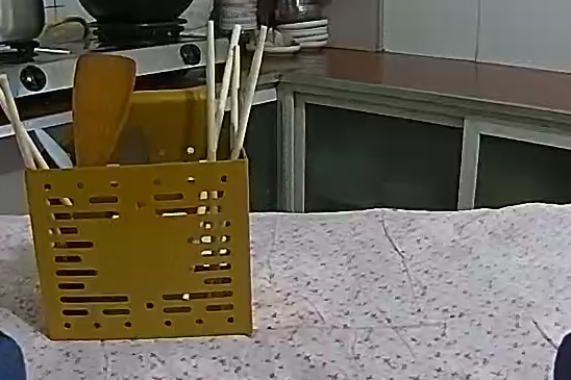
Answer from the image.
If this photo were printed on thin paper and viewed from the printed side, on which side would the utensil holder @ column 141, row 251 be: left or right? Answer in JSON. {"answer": "left"}
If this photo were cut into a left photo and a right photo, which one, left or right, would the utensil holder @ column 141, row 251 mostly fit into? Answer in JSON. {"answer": "left"}
